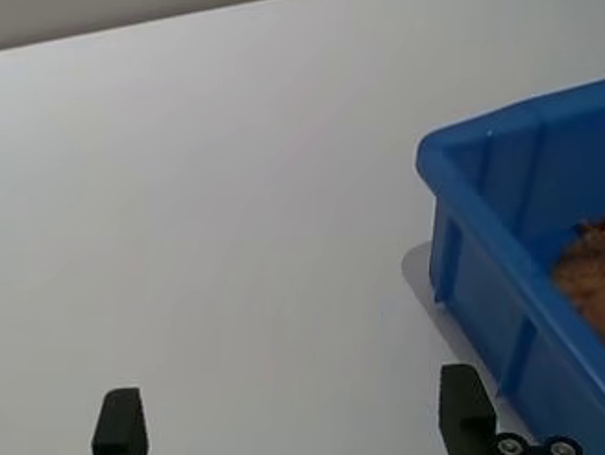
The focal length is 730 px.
1. what depth is the spot at pixel [409, 454] at
Roughly is fine.
0.26 m.
2. Can you tell how far the spot at pixel [570, 84] is from the camera? Roughly is fine.
0.40 m.
3. From where this photo was taken, how far away is the spot at pixel [191, 43]? Roughly is fine.
0.43 m.
4. Estimate depth: the spot at pixel [56, 381]. Roughly is fine.
0.28 m.
5. How far back from the lens is the spot at pixel [567, 372]? Roughly is fine.
0.22 m.
6. Is the spot at pixel [518, 428] in excess of 0.4 m from the lens?
No.
7. Tell me the distance from the viewpoint to the spot at pixel [241, 378]. Roughly is fine.
0.28 m.
